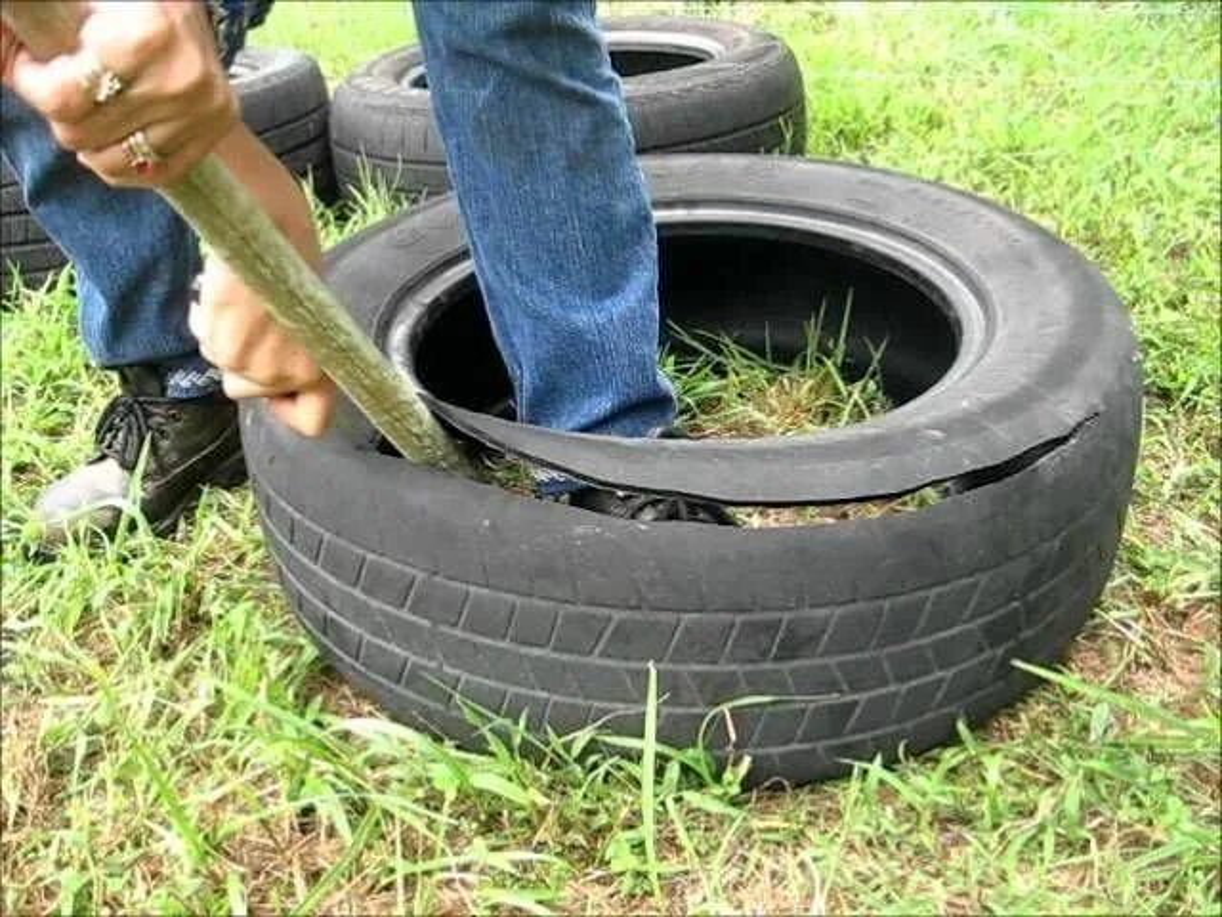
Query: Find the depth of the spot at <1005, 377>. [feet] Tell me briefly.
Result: Estimated at 4.6 ft.
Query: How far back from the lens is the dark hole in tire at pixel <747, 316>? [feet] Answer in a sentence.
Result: I'd estimate 5.8 ft.
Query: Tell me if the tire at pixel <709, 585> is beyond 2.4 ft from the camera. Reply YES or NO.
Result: YES.
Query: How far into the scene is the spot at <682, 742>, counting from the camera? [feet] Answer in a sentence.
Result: The depth is 4.4 ft.
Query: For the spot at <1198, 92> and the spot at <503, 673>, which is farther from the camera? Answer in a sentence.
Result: That would be the spot at <1198, 92>.
